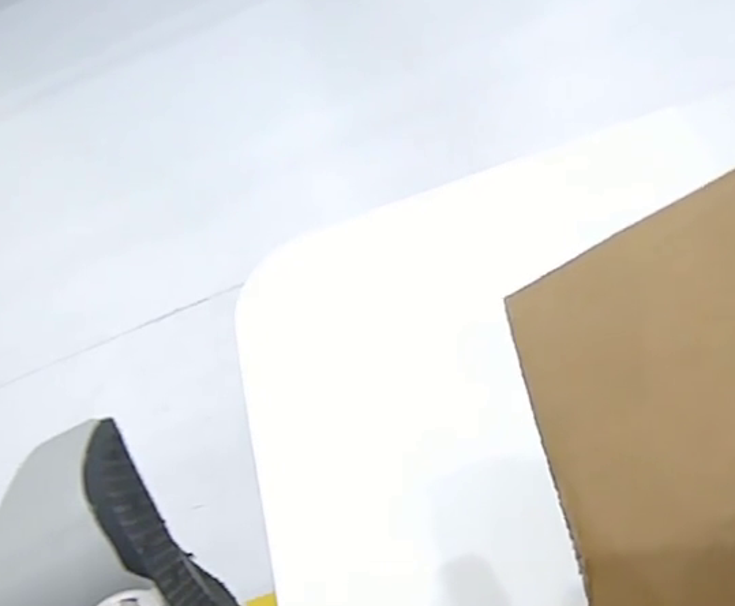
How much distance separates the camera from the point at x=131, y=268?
~1.41 m.

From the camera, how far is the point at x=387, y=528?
~0.27 m.

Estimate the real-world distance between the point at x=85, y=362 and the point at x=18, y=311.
~0.24 m.

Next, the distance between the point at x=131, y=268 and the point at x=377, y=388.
~1.19 m.

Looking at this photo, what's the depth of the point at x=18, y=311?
~1.44 m.

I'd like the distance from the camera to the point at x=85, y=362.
~1.30 m.

